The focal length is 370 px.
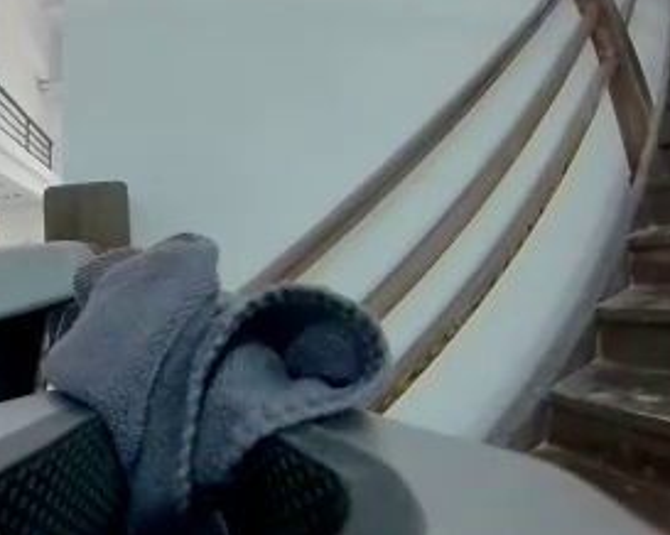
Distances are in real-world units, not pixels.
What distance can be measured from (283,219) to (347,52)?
0.471m

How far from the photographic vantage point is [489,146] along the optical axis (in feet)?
3.498

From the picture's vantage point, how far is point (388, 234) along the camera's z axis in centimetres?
91.2

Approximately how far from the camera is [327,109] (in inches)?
33.58

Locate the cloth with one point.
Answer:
(200, 349)

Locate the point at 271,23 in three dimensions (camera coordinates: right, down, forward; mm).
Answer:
(-119, -593, 791)

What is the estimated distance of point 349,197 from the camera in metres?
0.837

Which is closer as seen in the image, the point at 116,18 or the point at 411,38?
the point at 116,18

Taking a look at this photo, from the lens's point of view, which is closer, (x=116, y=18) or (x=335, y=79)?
(x=116, y=18)

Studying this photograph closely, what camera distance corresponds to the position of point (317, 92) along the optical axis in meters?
0.842

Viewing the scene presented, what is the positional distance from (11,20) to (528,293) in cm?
616.7

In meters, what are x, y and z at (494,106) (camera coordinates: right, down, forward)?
(0.499, -0.451, 1.089)

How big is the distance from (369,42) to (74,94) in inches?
29.84

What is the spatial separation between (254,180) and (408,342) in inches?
21.16

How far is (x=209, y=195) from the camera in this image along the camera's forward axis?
73.5 cm

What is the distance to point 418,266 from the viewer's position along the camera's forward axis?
0.858 metres

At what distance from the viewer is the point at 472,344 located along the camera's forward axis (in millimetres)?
1055
